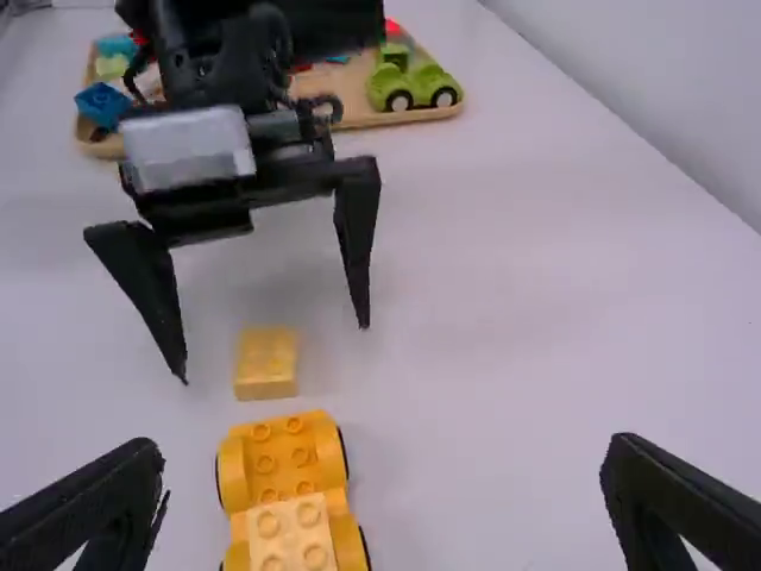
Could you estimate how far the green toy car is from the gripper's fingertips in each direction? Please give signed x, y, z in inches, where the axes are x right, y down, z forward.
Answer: (0.7, -9.4, 14.4)
